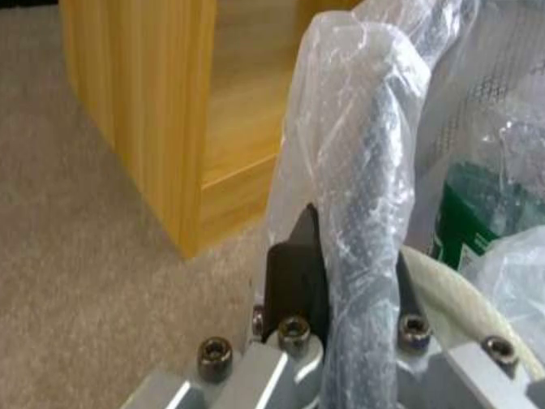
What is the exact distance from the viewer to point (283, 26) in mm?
879

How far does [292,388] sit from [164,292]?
0.447m

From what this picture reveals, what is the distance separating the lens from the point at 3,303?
45.5cm

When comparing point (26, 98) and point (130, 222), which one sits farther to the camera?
point (26, 98)

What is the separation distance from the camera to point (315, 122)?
0.119 metres

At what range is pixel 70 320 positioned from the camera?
1.502 ft

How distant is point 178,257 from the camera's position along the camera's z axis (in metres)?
0.547

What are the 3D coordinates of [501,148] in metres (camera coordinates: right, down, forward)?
(0.101, -0.018, 0.170)

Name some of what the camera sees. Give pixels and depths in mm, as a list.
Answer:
- green-labelled bottle (486, 214): 178 mm

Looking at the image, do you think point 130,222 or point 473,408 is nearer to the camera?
point 473,408

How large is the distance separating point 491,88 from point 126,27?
45.7 centimetres

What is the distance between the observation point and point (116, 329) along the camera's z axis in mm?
462

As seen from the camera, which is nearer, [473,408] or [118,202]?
[473,408]

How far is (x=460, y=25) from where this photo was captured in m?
0.128

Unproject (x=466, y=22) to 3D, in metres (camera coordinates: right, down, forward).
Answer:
(0.064, -0.045, 0.131)

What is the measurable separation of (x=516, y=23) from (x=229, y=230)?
47.1 cm

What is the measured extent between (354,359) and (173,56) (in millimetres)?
406

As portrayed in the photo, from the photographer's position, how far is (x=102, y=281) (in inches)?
19.63
